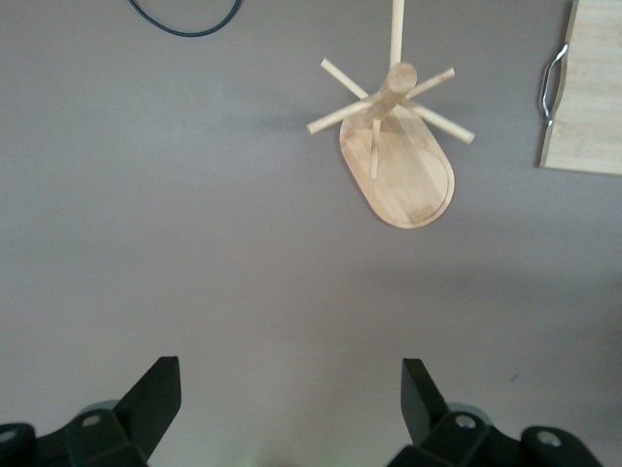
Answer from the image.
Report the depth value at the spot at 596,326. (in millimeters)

626 millimeters

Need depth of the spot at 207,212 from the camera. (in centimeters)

62.9 centimeters

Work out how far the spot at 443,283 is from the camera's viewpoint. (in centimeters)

62.8 centimeters

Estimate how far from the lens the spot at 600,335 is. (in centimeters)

62.8 centimeters

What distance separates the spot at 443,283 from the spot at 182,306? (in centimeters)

45.1 centimeters

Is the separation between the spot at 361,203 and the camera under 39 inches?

yes

